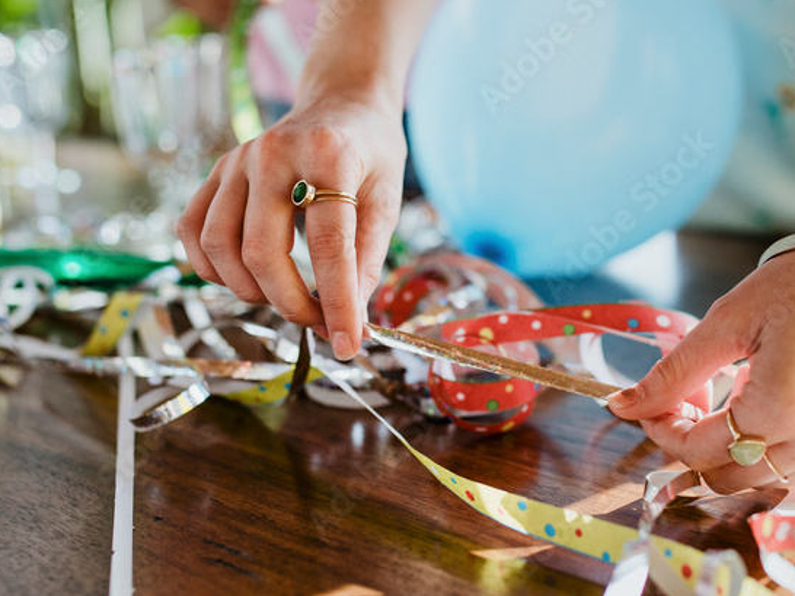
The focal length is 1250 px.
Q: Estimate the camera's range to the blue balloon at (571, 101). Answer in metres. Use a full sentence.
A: The scene depth at the blue balloon at (571, 101) is 0.762 meters.
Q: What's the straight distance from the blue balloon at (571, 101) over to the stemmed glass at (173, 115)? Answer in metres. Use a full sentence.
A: The distance from the blue balloon at (571, 101) to the stemmed glass at (173, 115) is 0.416 meters.
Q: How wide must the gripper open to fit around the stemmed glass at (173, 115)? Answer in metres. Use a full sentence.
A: Edge to edge, the stemmed glass at (173, 115) spans 0.095 meters.
